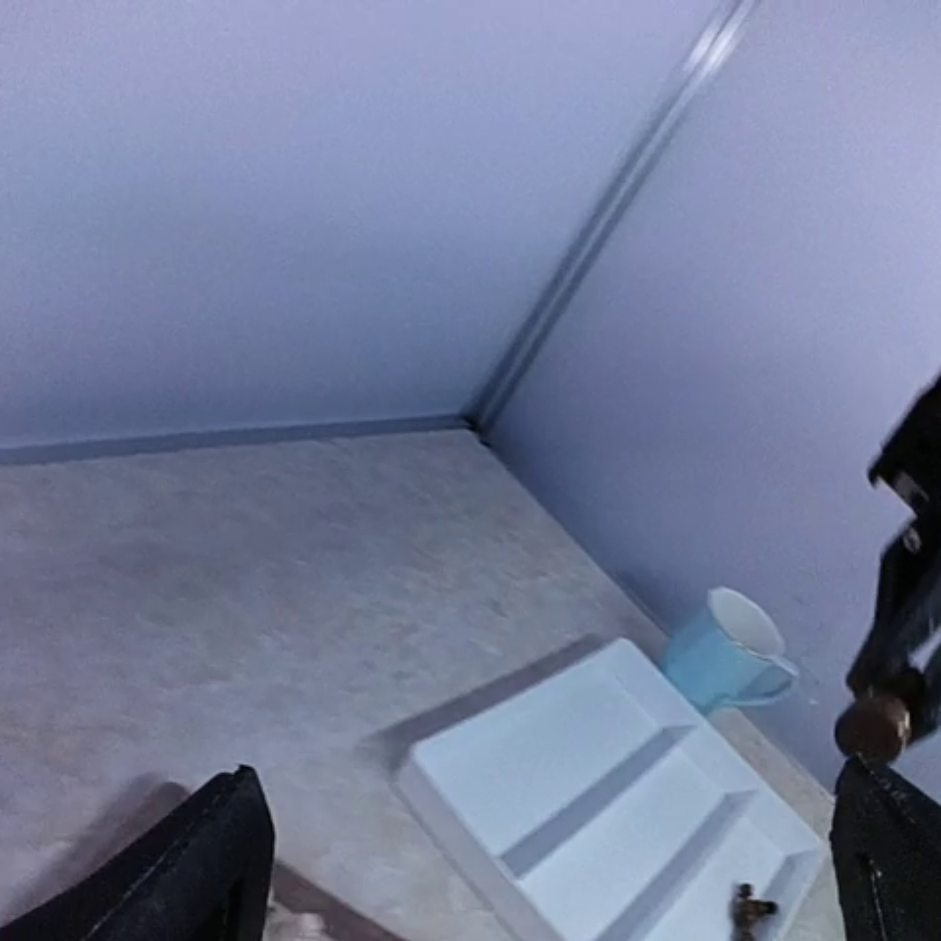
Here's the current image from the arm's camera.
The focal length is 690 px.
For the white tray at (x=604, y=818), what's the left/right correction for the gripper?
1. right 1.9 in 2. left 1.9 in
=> 1
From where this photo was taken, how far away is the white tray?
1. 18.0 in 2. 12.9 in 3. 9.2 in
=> 1
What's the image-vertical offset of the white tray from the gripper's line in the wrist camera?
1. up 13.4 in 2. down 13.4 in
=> 2
